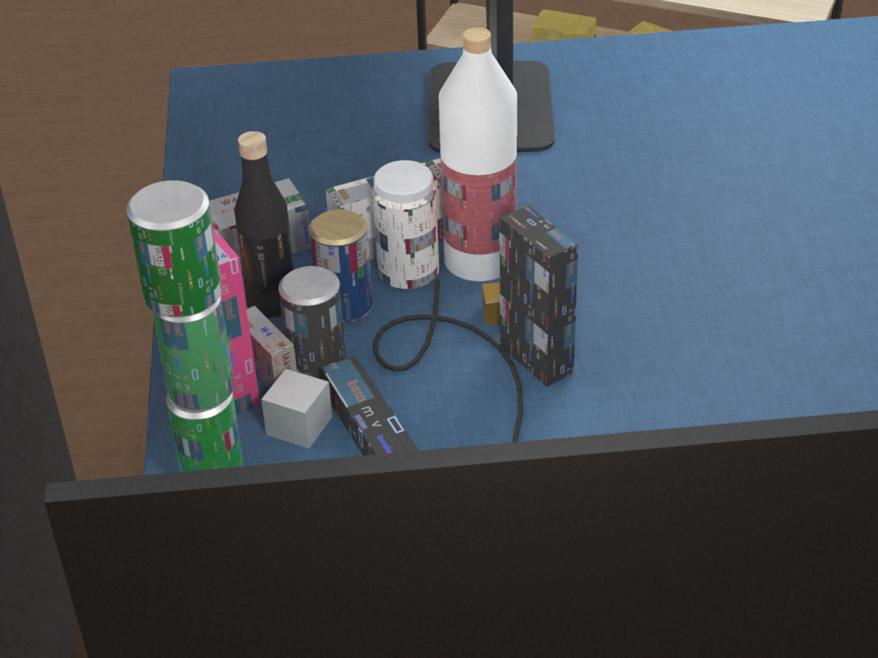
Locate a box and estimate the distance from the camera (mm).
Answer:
[364, 409], 1659 mm

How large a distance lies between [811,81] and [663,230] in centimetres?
41.5

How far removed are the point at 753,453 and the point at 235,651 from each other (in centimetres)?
46.2

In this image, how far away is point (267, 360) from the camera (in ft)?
5.60

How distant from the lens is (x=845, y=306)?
1.82m

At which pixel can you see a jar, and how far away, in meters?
(405, 224), 1.798 meters

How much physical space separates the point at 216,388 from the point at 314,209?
20.38 inches

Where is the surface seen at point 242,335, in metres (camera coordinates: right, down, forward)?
(-0.207, 0.007, 1.651)

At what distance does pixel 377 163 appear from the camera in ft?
6.79

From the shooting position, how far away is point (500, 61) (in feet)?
6.83

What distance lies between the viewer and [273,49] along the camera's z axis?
4108mm

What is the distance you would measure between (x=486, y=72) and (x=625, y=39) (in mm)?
636

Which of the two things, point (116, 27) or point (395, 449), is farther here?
point (116, 27)

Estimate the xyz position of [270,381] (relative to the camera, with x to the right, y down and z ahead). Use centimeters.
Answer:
(-18.6, 5.8, 172.5)

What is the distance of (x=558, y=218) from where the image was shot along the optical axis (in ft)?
6.46

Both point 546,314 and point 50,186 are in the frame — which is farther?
point 50,186

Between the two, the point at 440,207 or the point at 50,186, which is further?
the point at 50,186

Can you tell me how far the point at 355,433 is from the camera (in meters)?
1.66

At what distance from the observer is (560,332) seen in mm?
1691
